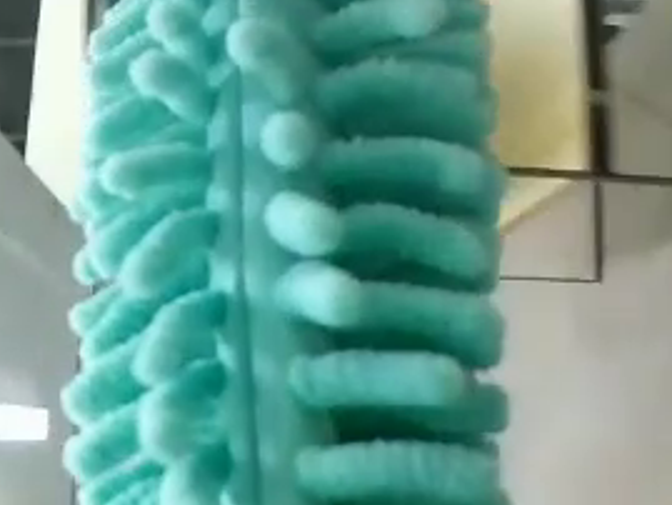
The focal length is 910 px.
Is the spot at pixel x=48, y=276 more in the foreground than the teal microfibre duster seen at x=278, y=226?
no

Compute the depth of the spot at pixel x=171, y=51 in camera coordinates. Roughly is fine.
approx. 4 in

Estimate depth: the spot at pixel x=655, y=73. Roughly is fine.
approx. 28 in

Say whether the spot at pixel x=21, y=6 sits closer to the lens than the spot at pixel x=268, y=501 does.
no

